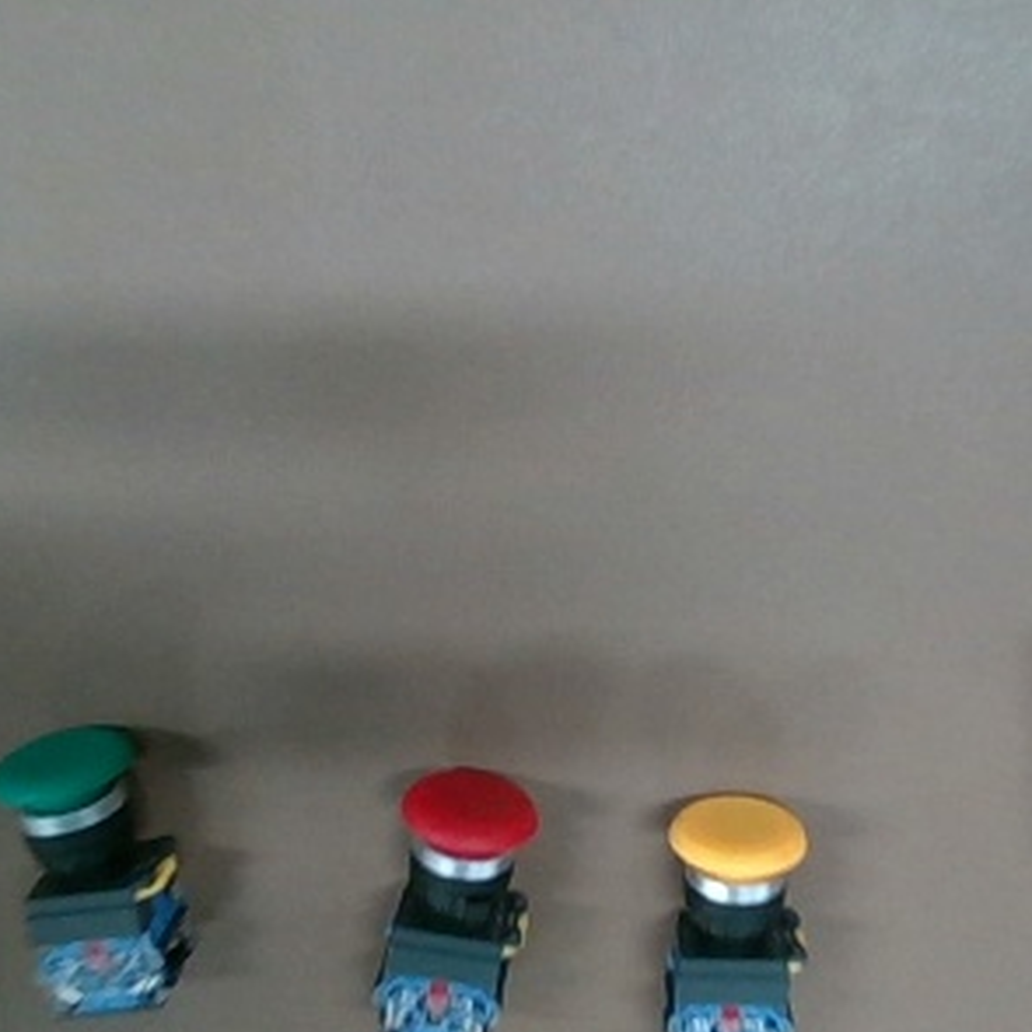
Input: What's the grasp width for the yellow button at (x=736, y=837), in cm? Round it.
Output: 4 centimeters, roughly.
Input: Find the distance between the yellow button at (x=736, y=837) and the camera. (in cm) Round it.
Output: Its depth is about 38 centimeters.
